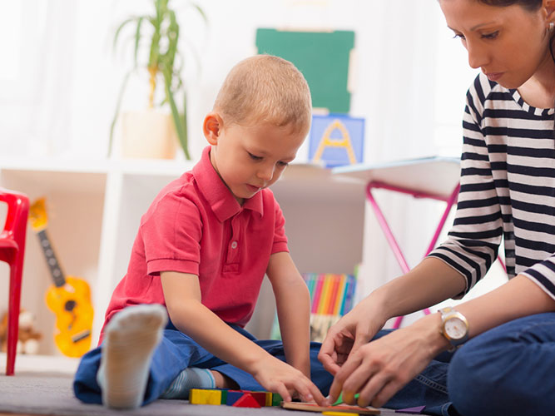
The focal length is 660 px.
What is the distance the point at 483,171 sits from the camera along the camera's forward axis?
1.20m

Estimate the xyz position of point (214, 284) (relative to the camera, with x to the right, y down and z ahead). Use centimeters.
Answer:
(-11, 14, 119)

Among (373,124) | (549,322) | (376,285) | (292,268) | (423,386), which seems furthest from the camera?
(373,124)

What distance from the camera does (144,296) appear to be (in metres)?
1.14

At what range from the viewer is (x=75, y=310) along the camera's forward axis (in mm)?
2234

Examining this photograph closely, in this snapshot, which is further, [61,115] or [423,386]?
[61,115]

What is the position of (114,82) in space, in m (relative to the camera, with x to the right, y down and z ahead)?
(-0.61, -0.47, 2.47)

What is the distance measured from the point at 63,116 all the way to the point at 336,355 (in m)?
1.78

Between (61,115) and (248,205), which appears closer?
(248,205)

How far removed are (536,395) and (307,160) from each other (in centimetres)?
144

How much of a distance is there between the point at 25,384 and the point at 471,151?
0.89 m

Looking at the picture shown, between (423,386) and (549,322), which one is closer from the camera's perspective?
(549,322)

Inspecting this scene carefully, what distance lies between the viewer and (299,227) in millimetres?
2382

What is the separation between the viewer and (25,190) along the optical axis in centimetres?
218

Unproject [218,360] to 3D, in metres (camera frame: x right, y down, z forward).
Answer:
(-0.10, 0.27, 1.16)

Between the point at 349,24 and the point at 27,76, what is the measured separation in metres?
1.23

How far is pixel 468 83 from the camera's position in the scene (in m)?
2.27

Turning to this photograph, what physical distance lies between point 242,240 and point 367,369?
17.7 inches

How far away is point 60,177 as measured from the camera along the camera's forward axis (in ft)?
6.91

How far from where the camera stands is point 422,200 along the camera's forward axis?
2183mm

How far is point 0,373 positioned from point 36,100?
3.86 feet

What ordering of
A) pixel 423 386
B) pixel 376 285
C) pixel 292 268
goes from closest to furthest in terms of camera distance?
pixel 423 386 → pixel 292 268 → pixel 376 285

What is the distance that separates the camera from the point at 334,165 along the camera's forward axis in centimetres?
202
